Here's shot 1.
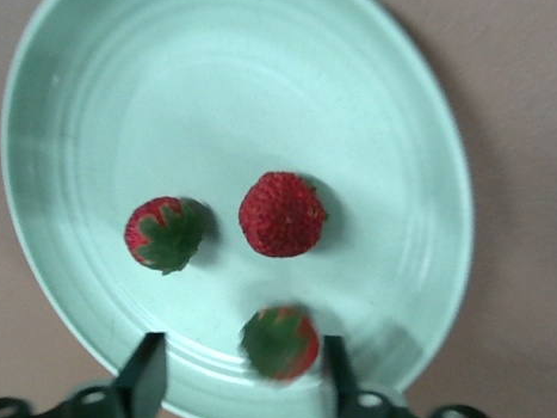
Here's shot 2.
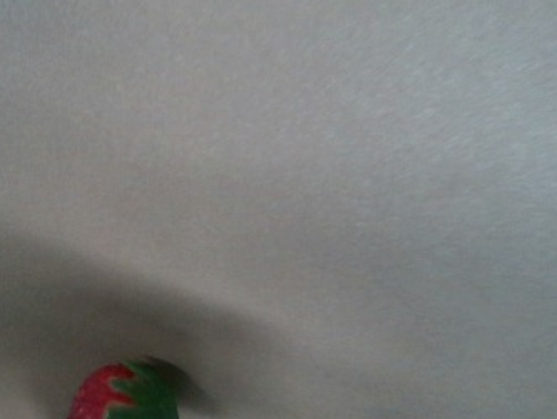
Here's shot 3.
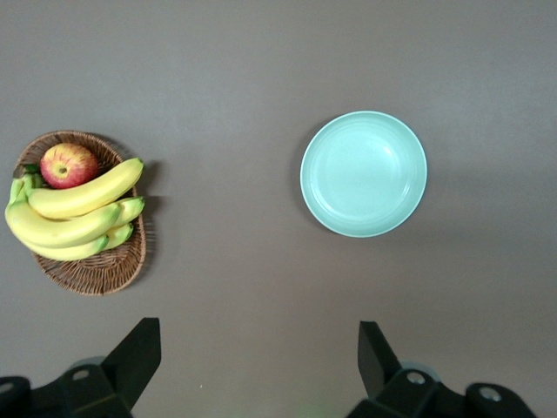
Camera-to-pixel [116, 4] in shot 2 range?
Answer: 15.8 cm
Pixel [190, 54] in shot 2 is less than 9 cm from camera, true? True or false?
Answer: false
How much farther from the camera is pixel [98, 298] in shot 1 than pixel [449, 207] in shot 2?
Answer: 4.9 cm
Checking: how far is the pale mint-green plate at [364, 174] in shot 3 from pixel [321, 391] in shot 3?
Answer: 41.9 cm
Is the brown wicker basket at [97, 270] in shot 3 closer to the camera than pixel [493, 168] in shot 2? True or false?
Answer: false
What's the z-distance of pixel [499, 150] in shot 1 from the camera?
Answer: 15.4 cm
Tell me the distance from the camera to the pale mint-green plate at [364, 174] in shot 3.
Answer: 54.8 cm
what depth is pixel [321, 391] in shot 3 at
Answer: 64.2 cm
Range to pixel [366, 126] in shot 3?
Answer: 52.8 cm
